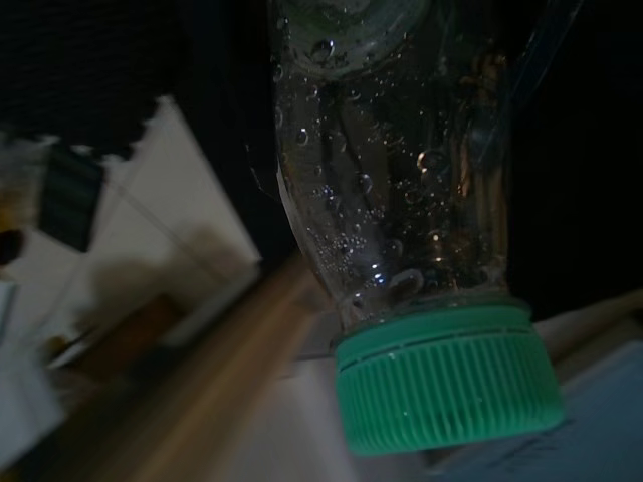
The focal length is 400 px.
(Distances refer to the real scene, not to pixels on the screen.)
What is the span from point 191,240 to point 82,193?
26.7 centimetres

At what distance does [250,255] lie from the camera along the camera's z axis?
0.844 m

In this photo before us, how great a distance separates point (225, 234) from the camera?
84.5 cm

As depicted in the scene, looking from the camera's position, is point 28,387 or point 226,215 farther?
point 226,215

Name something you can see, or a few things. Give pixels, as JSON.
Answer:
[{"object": "clear bottle", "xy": [402, 222]}, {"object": "green cap", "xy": [447, 377]}]

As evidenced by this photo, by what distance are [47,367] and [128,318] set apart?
201 mm

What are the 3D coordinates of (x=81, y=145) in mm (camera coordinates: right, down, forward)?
(-478, -202, 781)

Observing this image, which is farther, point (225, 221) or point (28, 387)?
point (225, 221)

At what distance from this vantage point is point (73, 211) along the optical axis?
35.02 inches

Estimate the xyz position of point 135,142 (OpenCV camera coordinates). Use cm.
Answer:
(-39.2, -21.9, 82.5)

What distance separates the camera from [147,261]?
903 mm

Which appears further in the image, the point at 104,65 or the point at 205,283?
the point at 205,283

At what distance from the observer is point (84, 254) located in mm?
934

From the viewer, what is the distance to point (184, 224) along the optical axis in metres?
0.860

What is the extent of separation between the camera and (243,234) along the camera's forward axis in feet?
2.740

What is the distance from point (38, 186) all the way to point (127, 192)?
210 mm

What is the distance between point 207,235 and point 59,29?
16.81 inches

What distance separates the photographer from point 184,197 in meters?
0.843
